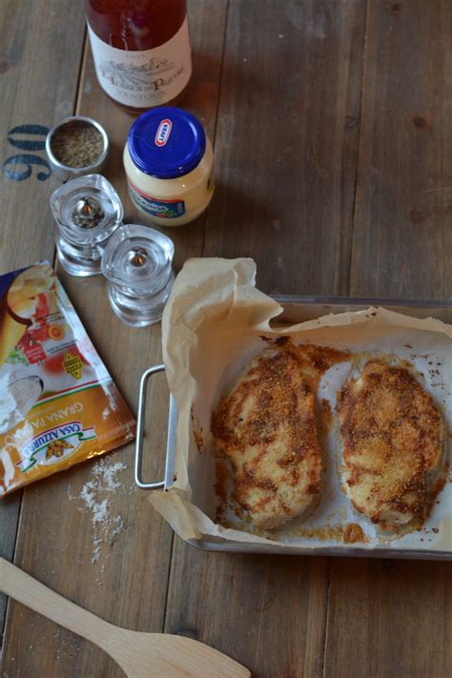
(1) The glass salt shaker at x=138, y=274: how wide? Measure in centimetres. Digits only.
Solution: 5.5
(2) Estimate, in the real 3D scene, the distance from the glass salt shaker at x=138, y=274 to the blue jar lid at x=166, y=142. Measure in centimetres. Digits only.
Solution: 10.7
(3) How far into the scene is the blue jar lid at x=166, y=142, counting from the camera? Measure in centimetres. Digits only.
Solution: 90.2
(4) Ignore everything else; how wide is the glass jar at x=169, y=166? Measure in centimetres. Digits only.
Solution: 6.6
